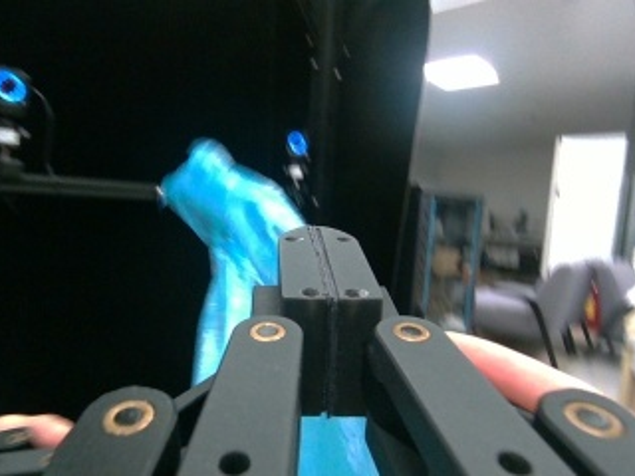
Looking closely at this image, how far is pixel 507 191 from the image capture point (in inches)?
182.84

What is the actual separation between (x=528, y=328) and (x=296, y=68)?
8.415 ft

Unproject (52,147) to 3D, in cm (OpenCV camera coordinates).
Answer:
(-64.9, -22.2, 99.5)

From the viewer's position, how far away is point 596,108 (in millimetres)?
4366

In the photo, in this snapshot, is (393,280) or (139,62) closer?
(139,62)

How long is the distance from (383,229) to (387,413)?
144.2cm

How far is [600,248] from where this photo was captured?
173.70 inches

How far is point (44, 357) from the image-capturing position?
3.455 feet

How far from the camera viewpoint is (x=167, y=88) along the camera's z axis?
3.983 feet

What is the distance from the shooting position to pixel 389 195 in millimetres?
1484

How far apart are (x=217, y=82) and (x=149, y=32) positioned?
24.2 centimetres

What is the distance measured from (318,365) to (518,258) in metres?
5.002

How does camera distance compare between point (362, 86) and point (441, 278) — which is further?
point (441, 278)

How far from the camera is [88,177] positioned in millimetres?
1069

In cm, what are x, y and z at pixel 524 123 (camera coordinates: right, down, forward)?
(212.7, -117.9, 464.6)

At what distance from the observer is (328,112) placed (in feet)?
5.079

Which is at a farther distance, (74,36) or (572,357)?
(572,357)
